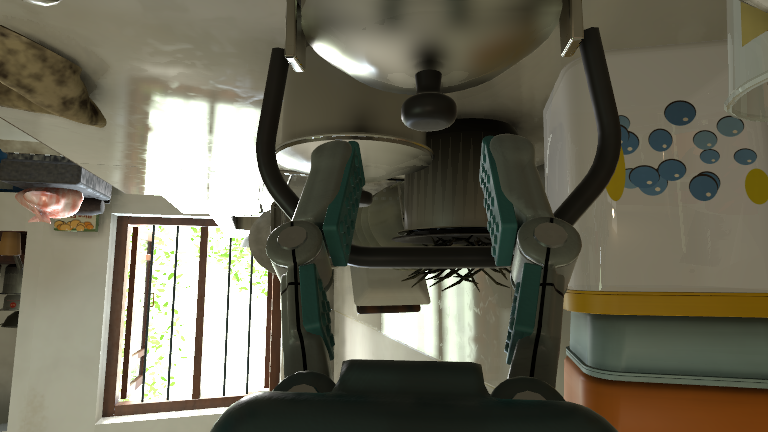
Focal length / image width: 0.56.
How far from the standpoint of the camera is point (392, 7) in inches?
4.61

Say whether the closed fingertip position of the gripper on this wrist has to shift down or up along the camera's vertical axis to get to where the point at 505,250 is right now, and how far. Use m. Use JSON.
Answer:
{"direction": "down", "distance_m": 0.017}

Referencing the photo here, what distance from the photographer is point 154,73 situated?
14.96 inches

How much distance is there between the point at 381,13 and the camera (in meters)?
0.119

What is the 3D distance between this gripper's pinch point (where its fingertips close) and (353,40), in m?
0.049

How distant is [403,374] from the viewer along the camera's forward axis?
0.065m

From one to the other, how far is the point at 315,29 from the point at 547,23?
72 mm

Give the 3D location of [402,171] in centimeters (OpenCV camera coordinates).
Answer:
(1.5, -3.7, 36.1)

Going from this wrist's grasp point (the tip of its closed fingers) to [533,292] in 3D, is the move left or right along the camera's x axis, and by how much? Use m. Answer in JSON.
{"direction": "right", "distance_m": 0.019}

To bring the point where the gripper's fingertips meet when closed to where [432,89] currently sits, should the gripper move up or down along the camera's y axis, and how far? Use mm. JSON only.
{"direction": "up", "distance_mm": 31}

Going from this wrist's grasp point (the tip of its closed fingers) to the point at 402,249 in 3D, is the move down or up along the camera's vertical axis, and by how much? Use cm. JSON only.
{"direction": "down", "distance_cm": 2.0}

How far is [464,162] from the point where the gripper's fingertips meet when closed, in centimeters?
36.8

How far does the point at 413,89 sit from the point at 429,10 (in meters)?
0.045

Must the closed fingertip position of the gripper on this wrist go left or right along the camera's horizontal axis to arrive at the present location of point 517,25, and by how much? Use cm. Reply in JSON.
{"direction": "right", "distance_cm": 2.9}

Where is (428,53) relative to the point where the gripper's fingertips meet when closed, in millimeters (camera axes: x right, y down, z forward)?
(3, -40, 12)

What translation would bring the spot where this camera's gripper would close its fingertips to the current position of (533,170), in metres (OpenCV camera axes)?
(0.027, -0.002, -0.012)

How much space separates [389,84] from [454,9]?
0.044m

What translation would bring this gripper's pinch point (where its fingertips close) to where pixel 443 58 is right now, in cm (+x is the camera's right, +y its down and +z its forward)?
(0.8, -3.9, 1.4)

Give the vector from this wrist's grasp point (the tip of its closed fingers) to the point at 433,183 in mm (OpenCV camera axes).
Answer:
(45, -27, 367)

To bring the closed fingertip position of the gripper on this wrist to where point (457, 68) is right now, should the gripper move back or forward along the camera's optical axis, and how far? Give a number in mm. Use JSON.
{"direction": "forward", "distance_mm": 20}
